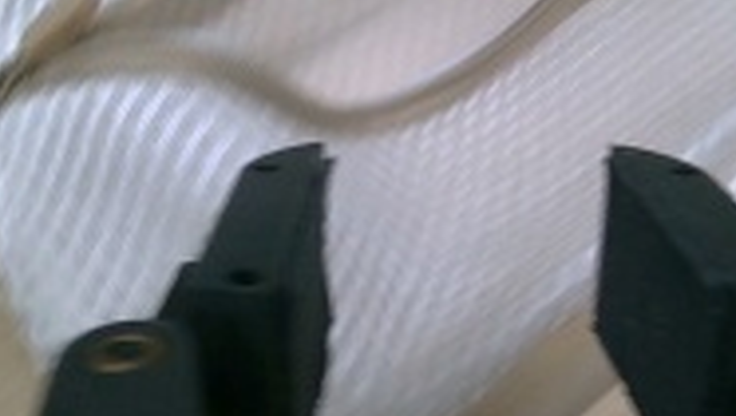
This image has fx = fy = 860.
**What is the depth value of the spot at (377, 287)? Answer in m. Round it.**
~0.15 m.

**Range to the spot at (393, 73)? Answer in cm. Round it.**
~17 cm.

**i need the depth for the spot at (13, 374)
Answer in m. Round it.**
~0.16 m.

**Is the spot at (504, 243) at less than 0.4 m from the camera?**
Yep.

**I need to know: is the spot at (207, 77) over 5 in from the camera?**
Yep.

